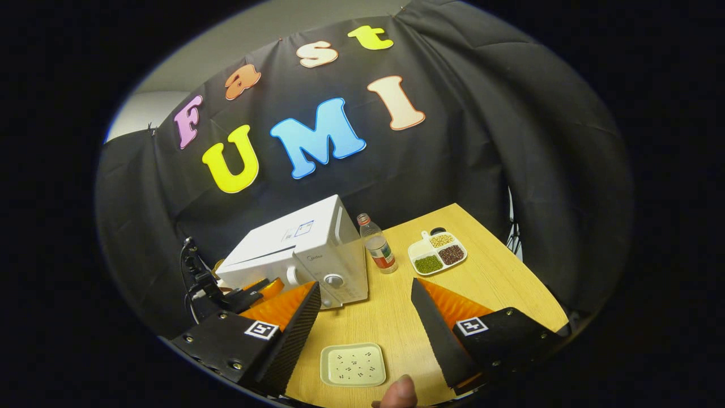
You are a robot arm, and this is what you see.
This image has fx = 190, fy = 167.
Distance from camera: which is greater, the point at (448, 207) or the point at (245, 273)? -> The point at (448, 207)
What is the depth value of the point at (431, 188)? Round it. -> 72 cm
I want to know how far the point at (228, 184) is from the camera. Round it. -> 68 cm
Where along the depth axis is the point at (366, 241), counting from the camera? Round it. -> 44 cm
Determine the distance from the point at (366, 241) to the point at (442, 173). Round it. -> 49 cm
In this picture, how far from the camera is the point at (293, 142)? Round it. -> 67 cm
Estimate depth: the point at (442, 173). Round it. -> 69 cm
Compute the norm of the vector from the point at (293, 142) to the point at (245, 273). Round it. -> 58 cm
